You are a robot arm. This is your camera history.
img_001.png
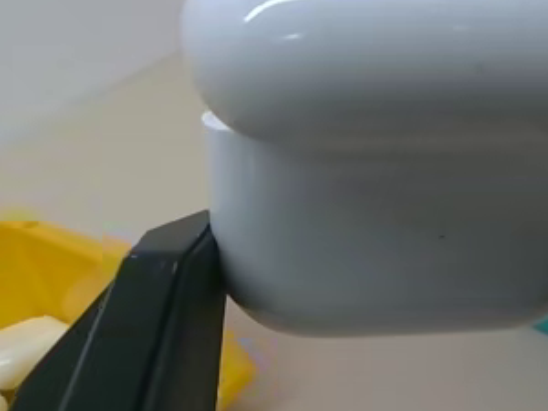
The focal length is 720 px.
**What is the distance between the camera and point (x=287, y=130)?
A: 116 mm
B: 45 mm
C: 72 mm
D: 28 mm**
C

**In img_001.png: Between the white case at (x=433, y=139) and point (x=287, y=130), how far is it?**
15 mm

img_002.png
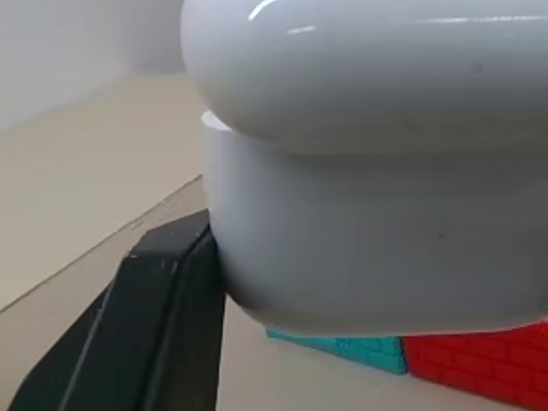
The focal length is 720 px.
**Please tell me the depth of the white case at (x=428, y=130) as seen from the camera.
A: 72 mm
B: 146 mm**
A

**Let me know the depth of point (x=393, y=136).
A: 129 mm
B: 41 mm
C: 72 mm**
C

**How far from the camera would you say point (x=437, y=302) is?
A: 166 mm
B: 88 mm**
B

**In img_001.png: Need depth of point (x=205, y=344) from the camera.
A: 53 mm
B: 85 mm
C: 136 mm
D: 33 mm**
B

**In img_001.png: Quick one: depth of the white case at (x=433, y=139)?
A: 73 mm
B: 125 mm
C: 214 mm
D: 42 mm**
A

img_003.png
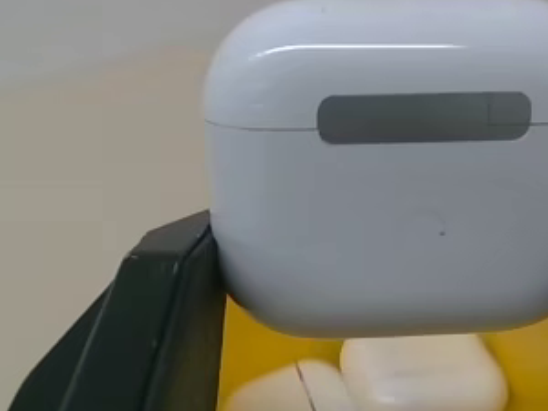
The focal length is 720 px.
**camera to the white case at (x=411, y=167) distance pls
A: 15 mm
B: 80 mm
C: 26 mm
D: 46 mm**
B

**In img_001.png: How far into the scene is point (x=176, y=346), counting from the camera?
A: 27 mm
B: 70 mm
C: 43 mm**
B

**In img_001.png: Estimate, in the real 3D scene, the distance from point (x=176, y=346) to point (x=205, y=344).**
15 mm

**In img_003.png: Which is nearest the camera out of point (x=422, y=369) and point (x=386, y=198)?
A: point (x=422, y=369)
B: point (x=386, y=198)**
B

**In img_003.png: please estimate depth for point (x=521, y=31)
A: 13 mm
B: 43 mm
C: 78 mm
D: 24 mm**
C

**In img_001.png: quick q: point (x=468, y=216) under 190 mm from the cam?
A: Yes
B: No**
A

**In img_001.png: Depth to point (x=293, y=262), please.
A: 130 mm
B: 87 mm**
B

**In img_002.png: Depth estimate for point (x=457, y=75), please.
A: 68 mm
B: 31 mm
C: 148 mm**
A

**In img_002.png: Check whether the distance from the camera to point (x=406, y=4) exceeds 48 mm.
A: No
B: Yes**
B

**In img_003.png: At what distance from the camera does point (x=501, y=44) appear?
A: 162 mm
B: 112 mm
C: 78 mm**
C

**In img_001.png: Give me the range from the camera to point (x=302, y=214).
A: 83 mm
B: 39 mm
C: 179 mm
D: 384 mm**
A

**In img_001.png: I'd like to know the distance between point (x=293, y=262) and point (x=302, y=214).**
7 mm

